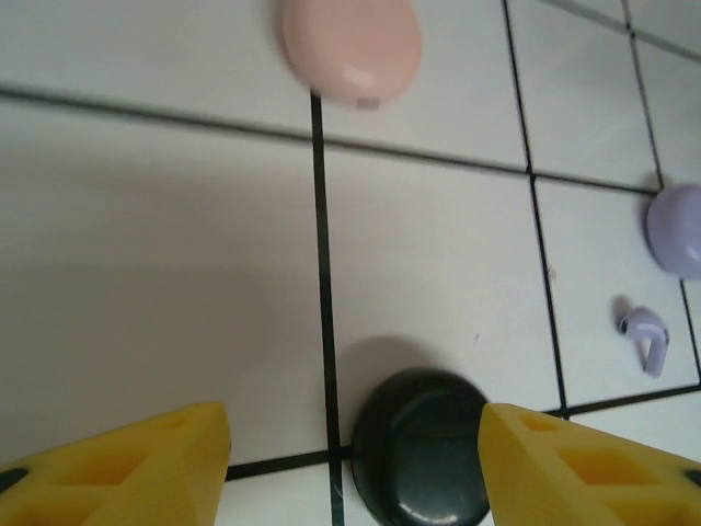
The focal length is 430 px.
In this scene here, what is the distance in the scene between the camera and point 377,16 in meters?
0.146

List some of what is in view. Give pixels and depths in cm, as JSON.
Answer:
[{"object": "black round case", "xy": [422, 449], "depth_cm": 12.5}]

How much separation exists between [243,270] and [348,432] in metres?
0.058

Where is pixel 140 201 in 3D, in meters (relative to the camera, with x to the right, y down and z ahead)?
(-0.057, -0.018, 0.119)

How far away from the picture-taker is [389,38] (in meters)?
0.148

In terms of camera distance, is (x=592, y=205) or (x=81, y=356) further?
(x=592, y=205)

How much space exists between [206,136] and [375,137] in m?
0.059

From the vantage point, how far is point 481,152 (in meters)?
0.178

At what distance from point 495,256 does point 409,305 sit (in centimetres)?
4.6

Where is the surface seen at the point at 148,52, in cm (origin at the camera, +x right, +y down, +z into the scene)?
(-6.0, -6.4, 12.8)

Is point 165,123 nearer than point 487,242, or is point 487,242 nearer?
point 165,123

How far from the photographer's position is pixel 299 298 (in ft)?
0.437

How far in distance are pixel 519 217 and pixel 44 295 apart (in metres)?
0.167

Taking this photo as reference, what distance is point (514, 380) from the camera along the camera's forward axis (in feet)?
0.534

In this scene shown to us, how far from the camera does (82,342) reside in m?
0.107

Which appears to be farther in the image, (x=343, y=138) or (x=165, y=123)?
(x=343, y=138)

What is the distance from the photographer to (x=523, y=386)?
164 mm

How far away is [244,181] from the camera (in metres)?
0.133
